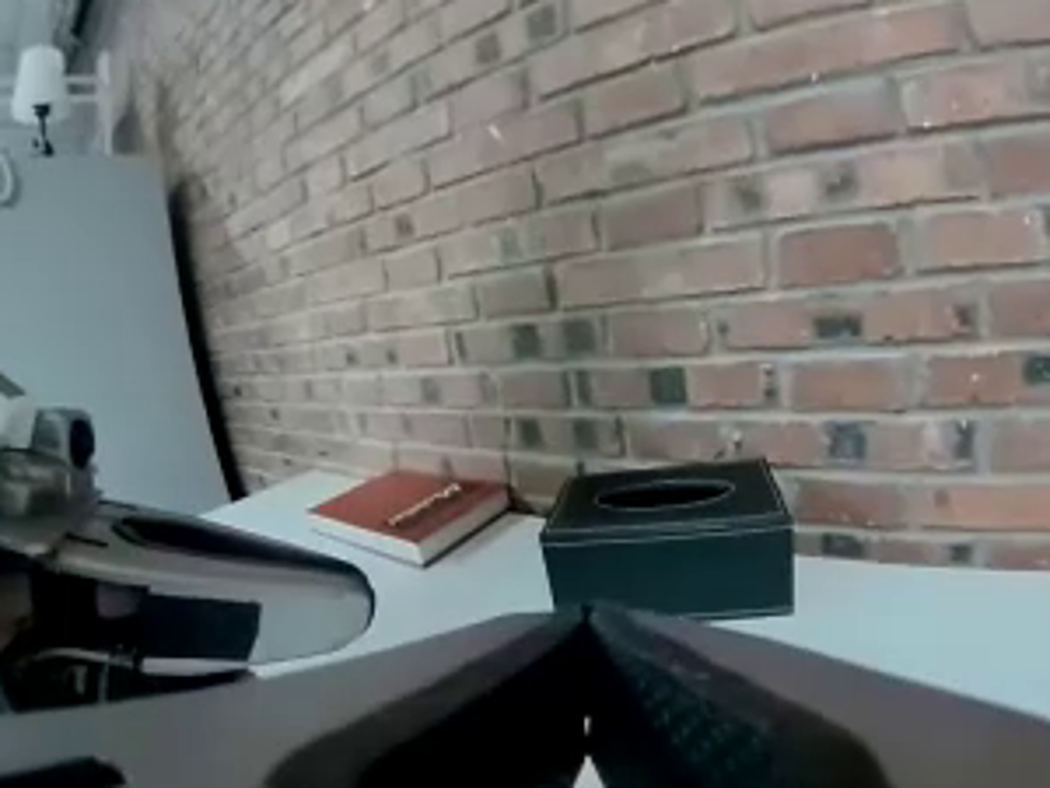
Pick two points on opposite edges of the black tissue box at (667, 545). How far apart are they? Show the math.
Actual span ≈ 19.3 cm
Opposite edges: (545, 556), (789, 535)
Span in pixels = √((789 − 545)² + (556 − 535)²) = 245 px
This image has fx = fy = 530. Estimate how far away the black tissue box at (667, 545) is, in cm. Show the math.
Distance = focal length × actual span ÷ span in pixels = 530 × 19.3 ÷ 245 = 41.8 cm
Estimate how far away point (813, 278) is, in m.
0.444
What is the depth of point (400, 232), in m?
0.690
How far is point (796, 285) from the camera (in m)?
0.453
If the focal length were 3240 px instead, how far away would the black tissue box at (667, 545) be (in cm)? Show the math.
Distance = focal length × actual span ÷ span in pixels = 3240 × 19.3 ÷ 245 = 255.2 cm
